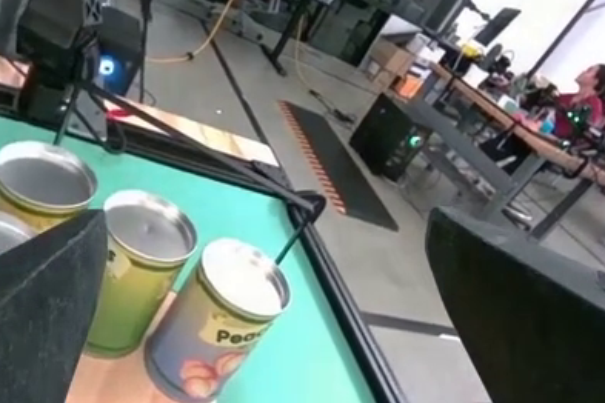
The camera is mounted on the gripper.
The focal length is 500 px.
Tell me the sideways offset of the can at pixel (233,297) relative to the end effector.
About 1.2 centimetres to the left, I think.
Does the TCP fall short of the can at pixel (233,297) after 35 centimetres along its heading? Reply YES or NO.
NO
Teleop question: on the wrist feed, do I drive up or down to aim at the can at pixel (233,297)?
Down, as the camera sees it.
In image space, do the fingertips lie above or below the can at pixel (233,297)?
In the image, the fingertips are above the can at pixel (233,297).
